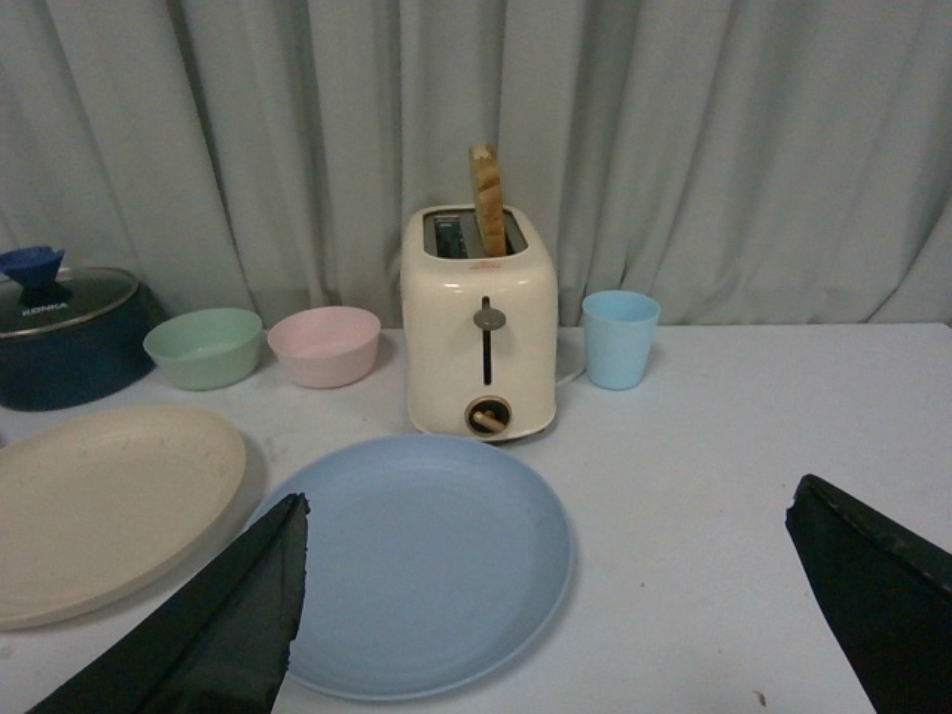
Q1. What's the span of the blue cup along its longest direction?
A1. 10.5 centimetres

Q2. Tell me how wide the cream toaster is.
A2. 12.7 centimetres

Q3. The blue cup — how wide is it in reality?
A3. 6.6 centimetres

Q4. What distance is the blue plate at (441,549) from the camera at?
A4. 42.6 centimetres

Q5. how long is the cream toaster
A5. 19.1 centimetres

Q6. Compare the depth of the cream toaster and the blue cup. Which is farther?
A6. the blue cup

